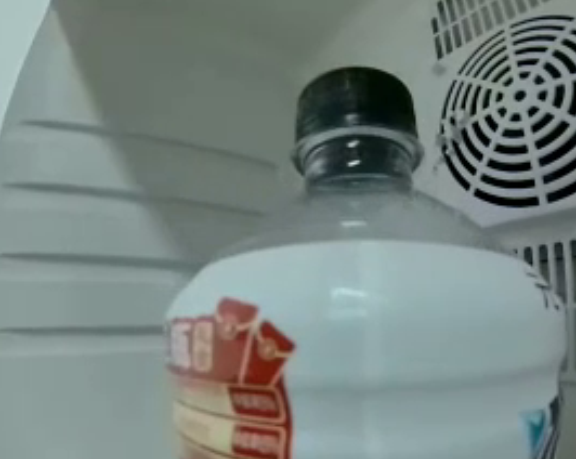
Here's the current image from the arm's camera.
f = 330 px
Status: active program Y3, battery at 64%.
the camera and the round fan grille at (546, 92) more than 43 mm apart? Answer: yes
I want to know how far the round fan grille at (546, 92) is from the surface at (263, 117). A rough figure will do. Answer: 198 mm
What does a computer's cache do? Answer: It keeps frequently used data close at hand so it can be accessed faster.
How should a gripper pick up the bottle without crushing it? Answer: Grip it gently but firmly around its body, keep it upright, and lift slowly.
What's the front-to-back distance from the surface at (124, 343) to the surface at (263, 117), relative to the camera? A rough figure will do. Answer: 82 mm
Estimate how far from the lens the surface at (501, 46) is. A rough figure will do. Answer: 118 mm
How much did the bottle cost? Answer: The photo can't show that.
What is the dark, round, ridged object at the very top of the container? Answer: It is a screw-on bottle cap.
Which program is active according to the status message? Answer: Program Y3.
